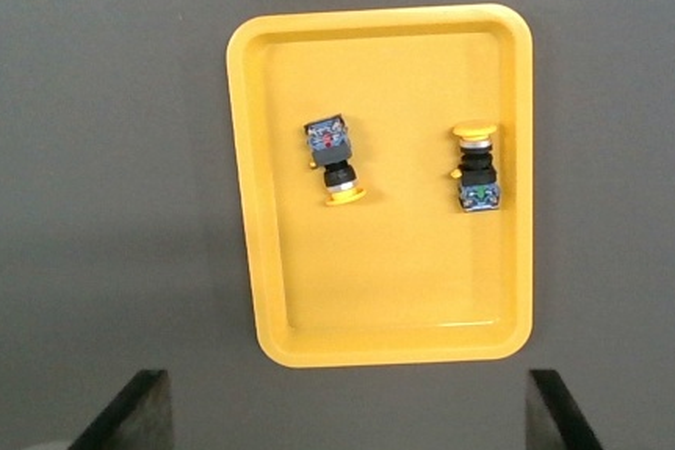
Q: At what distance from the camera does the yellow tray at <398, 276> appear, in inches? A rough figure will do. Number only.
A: 24
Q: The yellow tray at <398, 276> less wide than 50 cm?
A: yes
